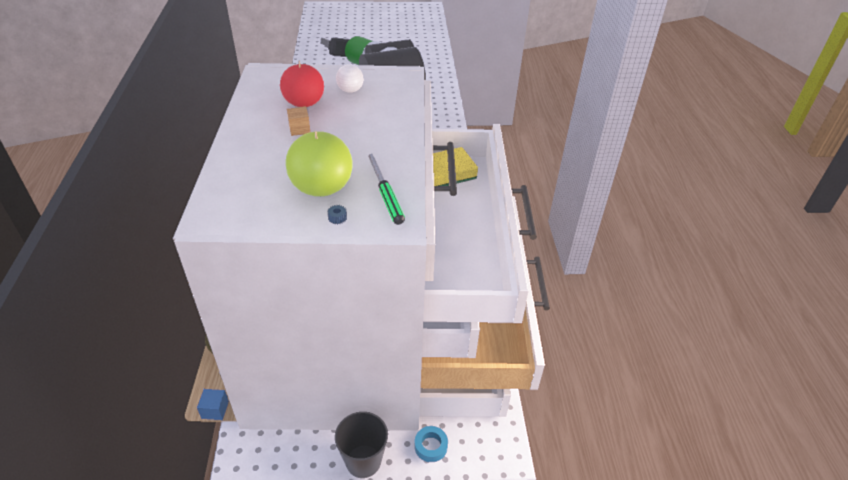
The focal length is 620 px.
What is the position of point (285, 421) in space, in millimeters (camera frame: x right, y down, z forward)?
(-226, 297, 1008)

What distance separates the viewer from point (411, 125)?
92.0cm

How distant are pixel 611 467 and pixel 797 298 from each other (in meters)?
1.17

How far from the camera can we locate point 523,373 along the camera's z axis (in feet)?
3.13

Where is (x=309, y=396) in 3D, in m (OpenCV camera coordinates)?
(-0.178, 0.243, 0.958)

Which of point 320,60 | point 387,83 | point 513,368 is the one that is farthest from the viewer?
point 320,60

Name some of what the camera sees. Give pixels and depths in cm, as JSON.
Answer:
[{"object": "ball", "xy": [349, 78], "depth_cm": 95.3}, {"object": "cube", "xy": [298, 121], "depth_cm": 87.9}]

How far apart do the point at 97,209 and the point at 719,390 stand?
2.01m

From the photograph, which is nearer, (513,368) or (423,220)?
(423,220)

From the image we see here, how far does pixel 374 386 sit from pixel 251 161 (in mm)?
380

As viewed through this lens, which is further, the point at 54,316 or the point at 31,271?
the point at 54,316

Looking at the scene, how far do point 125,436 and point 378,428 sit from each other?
27.03 inches

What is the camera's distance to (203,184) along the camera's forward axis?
31.75 inches

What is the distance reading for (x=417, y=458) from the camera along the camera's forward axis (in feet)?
3.27

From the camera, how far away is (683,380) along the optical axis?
218.6 cm

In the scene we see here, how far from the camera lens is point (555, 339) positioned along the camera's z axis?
2.30m

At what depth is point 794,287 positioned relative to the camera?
252.9 cm

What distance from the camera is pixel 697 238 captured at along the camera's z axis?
107.41 inches
